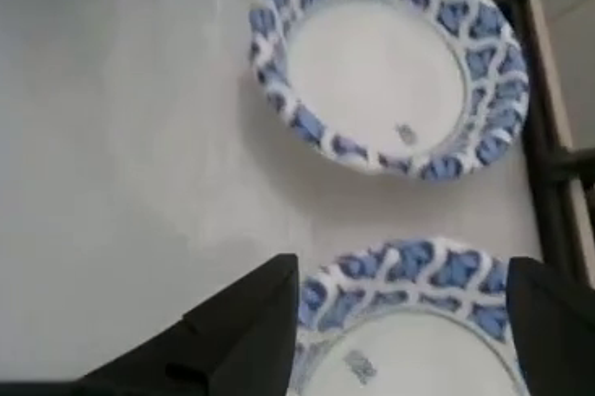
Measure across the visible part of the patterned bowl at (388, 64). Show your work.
Actual size ≈ 18.4 cm
Opposite edges: (258, 0), (524, 120)
Size in the image = √((524 - 258)² + (120 - 0)²) = 292 px
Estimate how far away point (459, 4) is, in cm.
38.3
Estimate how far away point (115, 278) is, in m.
0.271
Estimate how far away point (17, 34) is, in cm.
31.3
